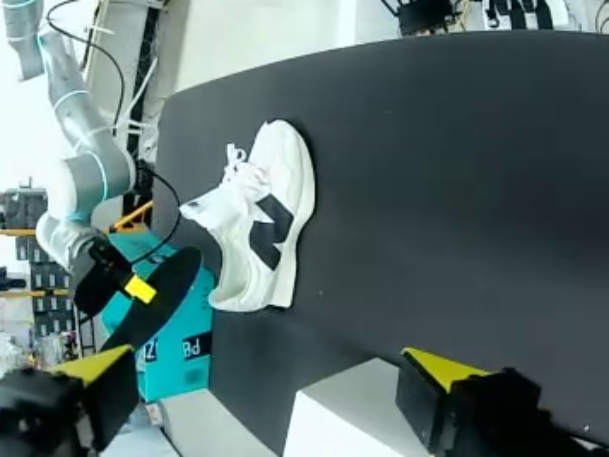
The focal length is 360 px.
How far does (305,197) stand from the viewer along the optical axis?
50.5 cm

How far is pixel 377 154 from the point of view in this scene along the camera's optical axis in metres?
0.438

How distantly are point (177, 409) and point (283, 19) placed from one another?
3113 mm

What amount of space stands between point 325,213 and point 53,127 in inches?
126.35

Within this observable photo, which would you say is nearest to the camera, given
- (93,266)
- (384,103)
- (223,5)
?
(384,103)

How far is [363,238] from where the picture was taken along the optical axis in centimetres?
45.6

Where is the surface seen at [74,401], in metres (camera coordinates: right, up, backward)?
(-0.053, -0.042, -0.065)

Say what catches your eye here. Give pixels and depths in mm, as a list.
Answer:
- sneaker (262, 211): 493 mm

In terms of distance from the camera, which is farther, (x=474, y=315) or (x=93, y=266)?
(x=93, y=266)

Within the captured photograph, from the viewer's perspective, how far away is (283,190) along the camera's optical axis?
1.615 feet

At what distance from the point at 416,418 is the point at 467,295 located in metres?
0.297

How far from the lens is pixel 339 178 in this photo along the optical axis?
18.94 inches

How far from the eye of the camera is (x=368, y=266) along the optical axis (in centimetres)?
45.1

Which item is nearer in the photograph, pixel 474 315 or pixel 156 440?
pixel 474 315

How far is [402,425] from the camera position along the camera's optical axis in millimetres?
293

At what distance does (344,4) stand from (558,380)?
1.639 metres

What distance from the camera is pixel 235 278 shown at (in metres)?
0.535

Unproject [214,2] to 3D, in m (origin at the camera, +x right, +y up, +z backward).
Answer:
(-0.625, 1.678, -2.228)
